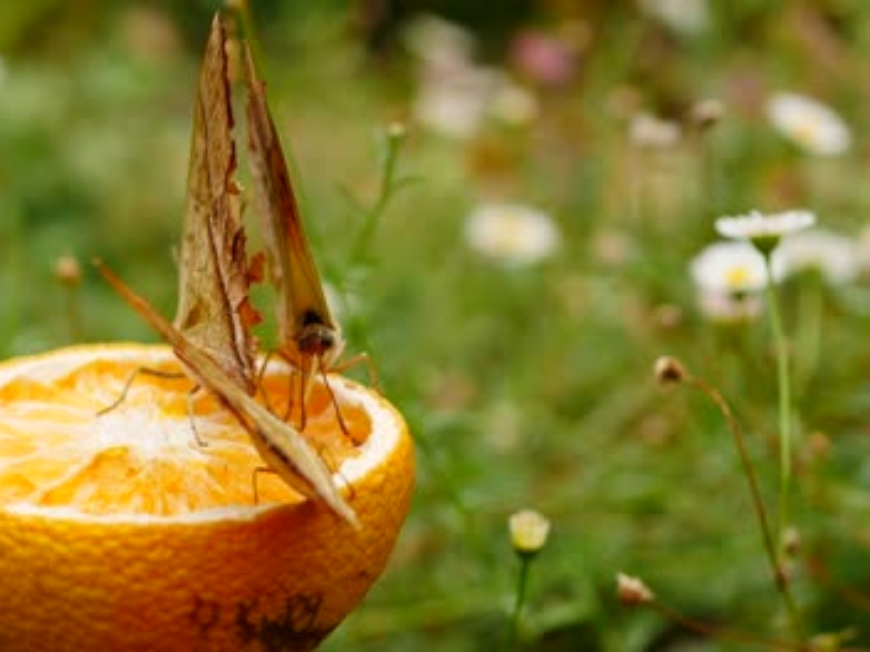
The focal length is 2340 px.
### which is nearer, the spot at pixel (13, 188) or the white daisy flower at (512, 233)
The white daisy flower at (512, 233)

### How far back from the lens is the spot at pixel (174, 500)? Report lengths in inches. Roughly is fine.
Approximately 11 in

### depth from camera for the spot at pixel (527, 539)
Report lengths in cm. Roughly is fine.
Approximately 30 cm

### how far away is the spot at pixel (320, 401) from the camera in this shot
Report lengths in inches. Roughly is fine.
Approximately 12 in

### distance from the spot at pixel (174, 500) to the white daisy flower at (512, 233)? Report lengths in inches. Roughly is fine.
Approximately 10 in

